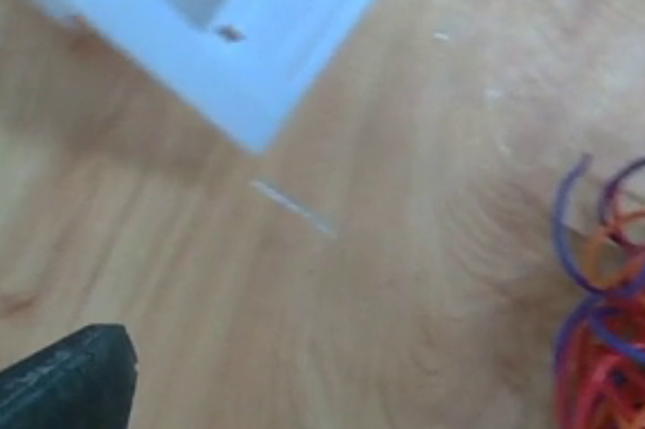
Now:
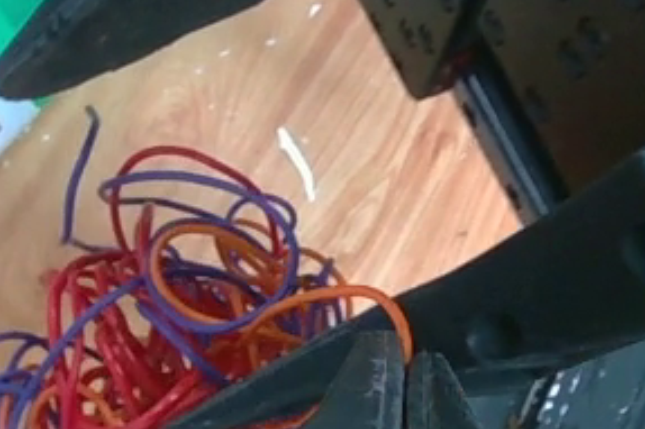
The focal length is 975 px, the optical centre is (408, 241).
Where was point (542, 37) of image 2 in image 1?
moved
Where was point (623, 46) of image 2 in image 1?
moved
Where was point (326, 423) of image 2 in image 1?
on the gripper
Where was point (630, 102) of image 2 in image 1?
moved
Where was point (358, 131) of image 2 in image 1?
out of view
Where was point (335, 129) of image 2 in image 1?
out of view
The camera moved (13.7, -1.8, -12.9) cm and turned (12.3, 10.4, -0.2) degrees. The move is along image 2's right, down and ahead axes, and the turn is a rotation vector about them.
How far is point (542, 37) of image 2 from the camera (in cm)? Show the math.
In image 1: it moved, so can't triangulate
Depth: about 14.4 cm
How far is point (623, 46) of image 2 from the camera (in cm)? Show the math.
In image 1: it moved, so can't triangulate
Depth: about 12.7 cm
